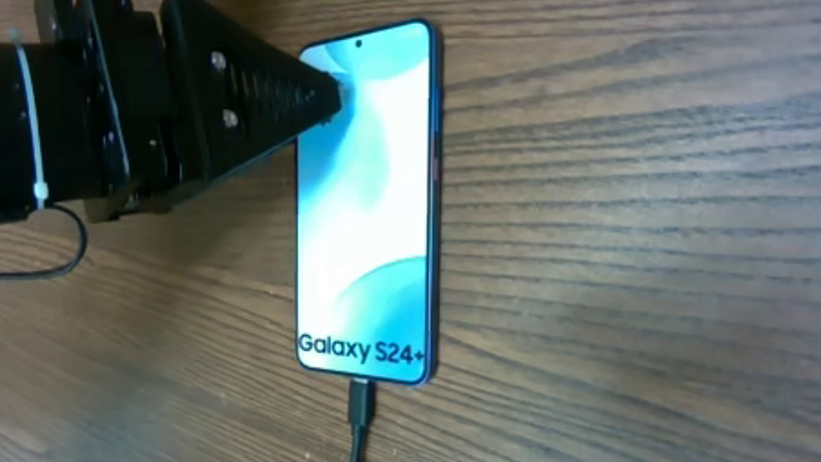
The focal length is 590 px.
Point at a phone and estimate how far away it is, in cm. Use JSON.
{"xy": [367, 155], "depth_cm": 26.6}
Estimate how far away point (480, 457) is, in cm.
25.7
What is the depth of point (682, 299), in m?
0.211
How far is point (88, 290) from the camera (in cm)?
40.3
